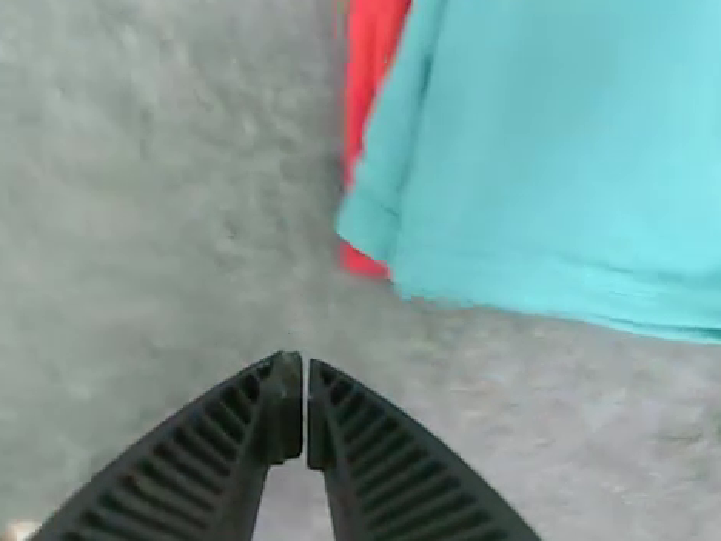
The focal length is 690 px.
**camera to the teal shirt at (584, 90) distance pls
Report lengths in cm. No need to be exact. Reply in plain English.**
Depth: 24 cm.

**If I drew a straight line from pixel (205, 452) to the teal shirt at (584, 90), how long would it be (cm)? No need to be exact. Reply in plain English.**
Estimated: 20 cm.

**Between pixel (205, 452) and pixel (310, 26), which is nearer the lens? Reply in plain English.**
It looks like pixel (205, 452) is nearer.

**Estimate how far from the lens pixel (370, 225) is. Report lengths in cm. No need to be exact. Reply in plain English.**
It's roughly 25 cm from the lens.

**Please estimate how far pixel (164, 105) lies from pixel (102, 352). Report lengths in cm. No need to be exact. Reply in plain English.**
Close to 9 cm.

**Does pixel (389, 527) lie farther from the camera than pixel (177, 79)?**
no

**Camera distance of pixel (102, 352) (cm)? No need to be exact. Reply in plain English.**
Its depth is about 26 cm.

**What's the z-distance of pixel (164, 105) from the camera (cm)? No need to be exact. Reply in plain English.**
25 cm or so.

